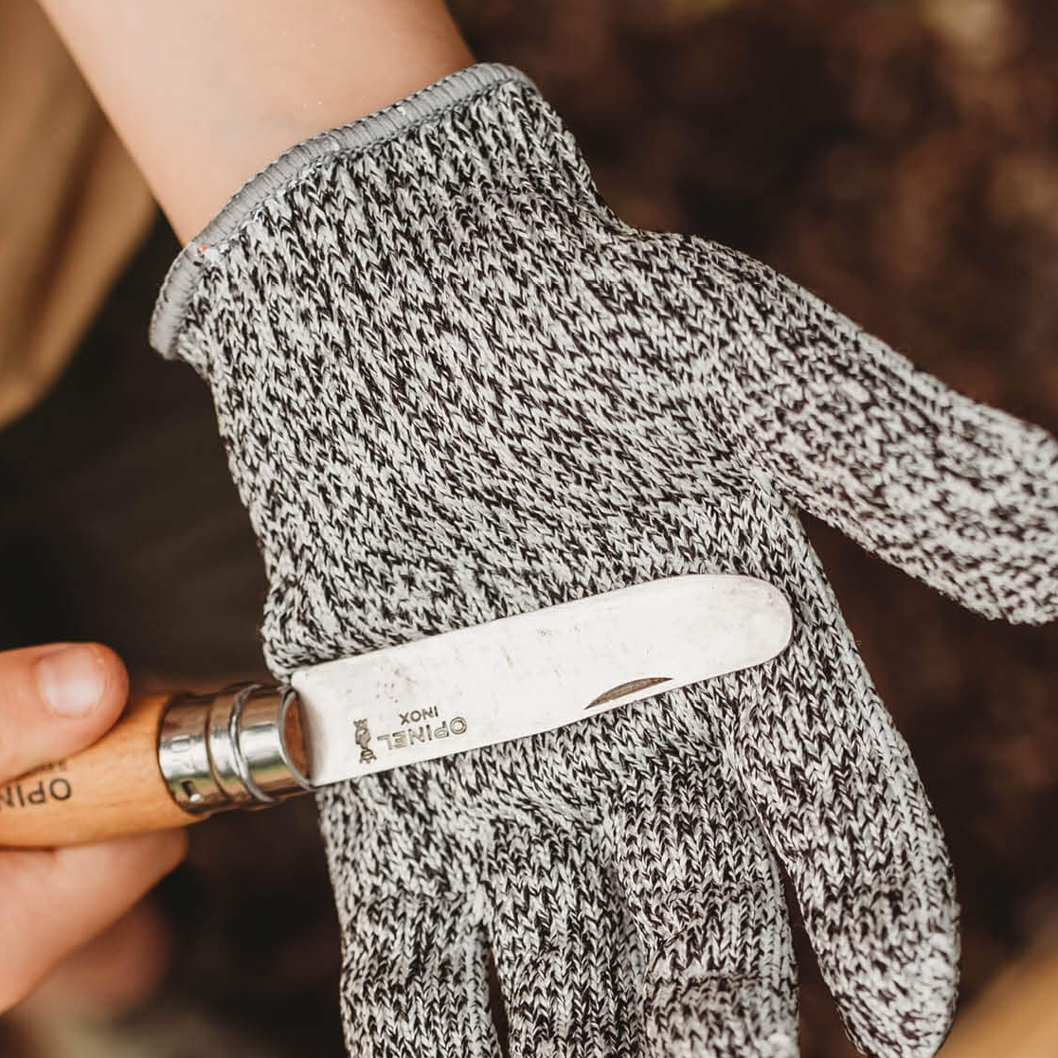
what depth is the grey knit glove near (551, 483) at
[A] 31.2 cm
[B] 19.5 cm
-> [A]
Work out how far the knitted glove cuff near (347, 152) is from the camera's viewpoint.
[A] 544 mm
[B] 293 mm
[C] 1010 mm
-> [B]
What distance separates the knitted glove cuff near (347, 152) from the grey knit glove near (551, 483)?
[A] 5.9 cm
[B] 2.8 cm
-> [A]
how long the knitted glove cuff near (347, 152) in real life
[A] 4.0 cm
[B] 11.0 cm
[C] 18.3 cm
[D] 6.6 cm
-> [D]
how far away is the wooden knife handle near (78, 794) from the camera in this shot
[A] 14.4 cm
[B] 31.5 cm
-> [B]
